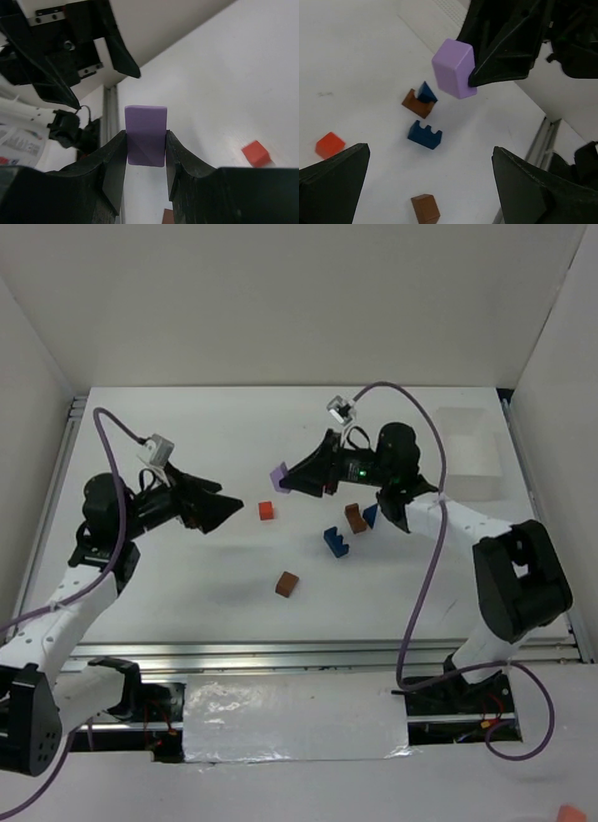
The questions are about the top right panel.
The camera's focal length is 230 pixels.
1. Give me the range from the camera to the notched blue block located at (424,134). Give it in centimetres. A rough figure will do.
roughly 43 cm
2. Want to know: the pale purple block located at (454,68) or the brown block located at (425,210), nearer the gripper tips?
the pale purple block
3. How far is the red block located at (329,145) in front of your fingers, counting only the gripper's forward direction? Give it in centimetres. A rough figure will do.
roughly 11 cm
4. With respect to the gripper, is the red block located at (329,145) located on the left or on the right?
left
